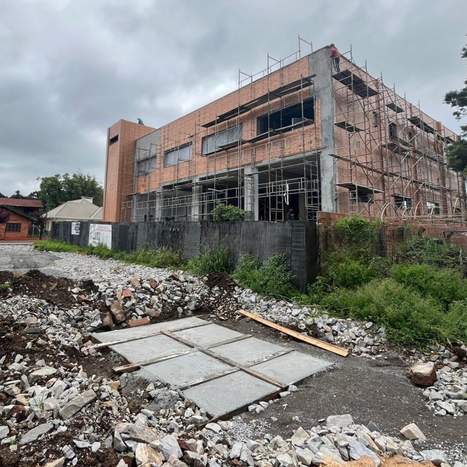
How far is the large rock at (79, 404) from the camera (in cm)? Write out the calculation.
Endpoints: (60, 416), (94, 391)
Real size ≈ 37.7 cm
Size in the image = √((94 − 60)² + (416 − 391)²) = 42 px
Focal length ≈ 320 px
Distance = focal length × real size ÷ size in the image = 320 × 37.7 ÷ 42 = 287.2 cm
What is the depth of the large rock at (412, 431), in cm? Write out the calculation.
Endpoints: (400, 433), (423, 433)
Real size ≈ 19.5 cm
Size in the image = 423 − 400 = 23 px
Distance = focal length × real size ÷ size in the image = 320 × 19.5 ÷ 23 = 271.3 cm
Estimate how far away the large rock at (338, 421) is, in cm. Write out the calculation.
Endpoints: (326, 422), (353, 420)
Real size ≈ 23.9 cm
Size in the image = √((353 − 326)² + (422 − 420)²) = 27 px
Distance = focal length × real size ÷ size in the image = 320 × 23.9 ÷ 27 = 283.3 cm
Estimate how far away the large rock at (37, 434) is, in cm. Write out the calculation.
Endpoints: (18, 444), (52, 423)
Real size ≈ 30.8 cm
Size in the image = √((52 − 18)² + (444 − 423)²) = 40 px
Distance = focal length × real size ÷ size in the image = 320 × 30.8 ÷ 40 = 246.4 cm
